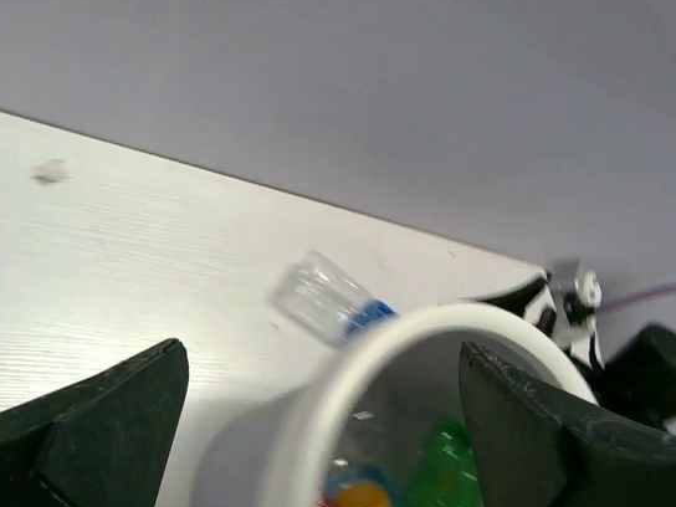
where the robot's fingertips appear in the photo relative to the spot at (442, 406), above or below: above
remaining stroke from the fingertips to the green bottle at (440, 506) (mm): 30
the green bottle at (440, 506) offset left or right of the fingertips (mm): right: 83
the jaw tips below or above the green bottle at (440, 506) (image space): above
